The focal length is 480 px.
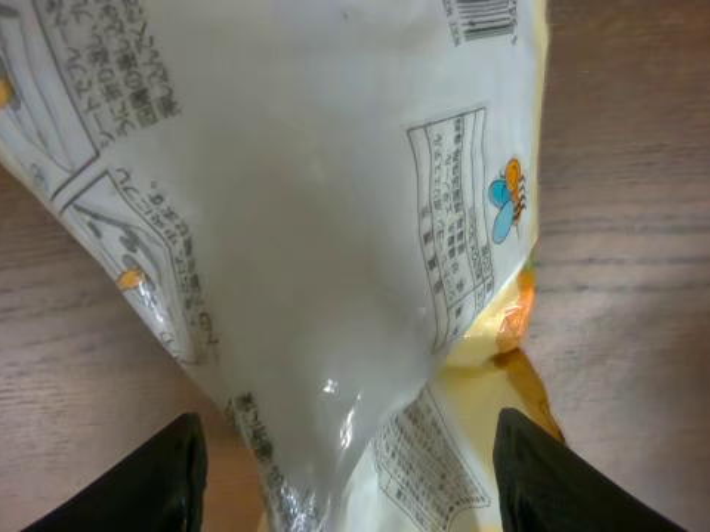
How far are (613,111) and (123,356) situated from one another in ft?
0.55

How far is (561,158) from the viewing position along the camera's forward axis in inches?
5.54

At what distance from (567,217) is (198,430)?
0.396 feet

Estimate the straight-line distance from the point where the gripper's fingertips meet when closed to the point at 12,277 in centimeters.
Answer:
11.5

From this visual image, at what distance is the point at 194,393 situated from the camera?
16.3cm

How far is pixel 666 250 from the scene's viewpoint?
15.7 centimetres

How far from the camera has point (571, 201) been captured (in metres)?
0.15

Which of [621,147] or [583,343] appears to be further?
[583,343]

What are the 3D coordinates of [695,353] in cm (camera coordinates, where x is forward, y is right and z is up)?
(17.7, 12.7, -3.3)

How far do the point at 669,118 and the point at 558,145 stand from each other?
33 mm

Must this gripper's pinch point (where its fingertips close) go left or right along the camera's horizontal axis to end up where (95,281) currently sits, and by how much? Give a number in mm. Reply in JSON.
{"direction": "left", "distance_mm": 77}

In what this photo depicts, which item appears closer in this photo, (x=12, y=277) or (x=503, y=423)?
(x=503, y=423)

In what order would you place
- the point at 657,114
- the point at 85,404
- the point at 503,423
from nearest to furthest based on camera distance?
the point at 503,423 < the point at 657,114 < the point at 85,404

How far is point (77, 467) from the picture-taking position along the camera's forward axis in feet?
0.57

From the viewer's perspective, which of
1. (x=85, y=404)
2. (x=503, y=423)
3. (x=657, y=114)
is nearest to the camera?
(x=503, y=423)

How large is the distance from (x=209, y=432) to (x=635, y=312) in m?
0.16

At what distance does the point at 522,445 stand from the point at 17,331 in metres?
0.15

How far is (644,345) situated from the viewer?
17.3 centimetres

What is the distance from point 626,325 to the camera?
0.553 feet

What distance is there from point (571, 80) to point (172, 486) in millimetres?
136

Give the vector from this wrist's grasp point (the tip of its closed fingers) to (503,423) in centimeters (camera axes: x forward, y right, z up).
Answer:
(-0.5, 2.9, 0.4)

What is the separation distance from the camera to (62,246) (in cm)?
13.8

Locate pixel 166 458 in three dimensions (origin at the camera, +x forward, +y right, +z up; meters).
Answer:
(0.075, -0.030, -0.030)

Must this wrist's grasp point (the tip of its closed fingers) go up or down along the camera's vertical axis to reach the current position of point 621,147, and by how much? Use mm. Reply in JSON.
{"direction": "up", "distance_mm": 69}

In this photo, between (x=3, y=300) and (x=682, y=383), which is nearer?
(x=3, y=300)

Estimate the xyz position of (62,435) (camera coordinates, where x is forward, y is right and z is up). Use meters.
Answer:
(0.167, -0.103, -0.060)

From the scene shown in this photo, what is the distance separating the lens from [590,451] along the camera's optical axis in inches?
7.63
